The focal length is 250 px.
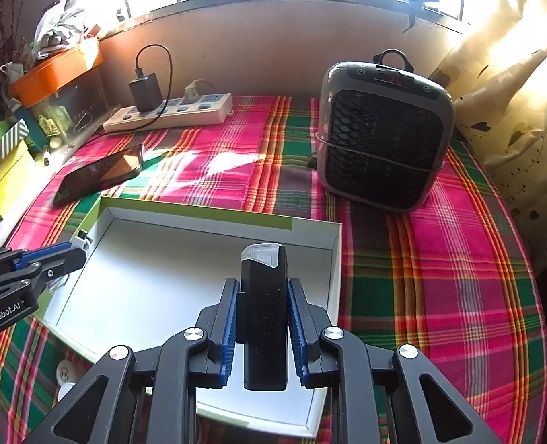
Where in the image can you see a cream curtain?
(511,95)

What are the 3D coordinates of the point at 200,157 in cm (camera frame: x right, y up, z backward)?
(-9.4, 8.3, -30.3)

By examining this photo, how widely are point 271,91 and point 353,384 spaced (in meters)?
0.499

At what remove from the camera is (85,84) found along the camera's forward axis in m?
0.392

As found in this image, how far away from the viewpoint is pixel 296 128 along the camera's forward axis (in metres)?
0.344

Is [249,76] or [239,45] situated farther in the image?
[249,76]

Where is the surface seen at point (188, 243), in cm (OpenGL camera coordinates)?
(-7.7, -1.9, -21.5)

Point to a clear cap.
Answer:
(262, 256)

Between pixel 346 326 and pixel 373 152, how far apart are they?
13.9 cm

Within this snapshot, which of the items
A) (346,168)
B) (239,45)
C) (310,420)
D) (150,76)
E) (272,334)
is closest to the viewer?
(272,334)

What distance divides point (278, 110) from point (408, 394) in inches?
16.13

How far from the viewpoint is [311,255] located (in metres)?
0.201

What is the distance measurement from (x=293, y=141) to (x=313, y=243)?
0.174 metres

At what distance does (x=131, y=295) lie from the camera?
182 millimetres

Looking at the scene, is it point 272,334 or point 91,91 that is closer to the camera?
point 272,334

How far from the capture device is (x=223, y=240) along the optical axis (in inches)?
8.45

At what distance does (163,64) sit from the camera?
1.409ft

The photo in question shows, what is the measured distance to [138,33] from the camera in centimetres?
37.2

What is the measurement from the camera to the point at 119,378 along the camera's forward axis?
4.9cm
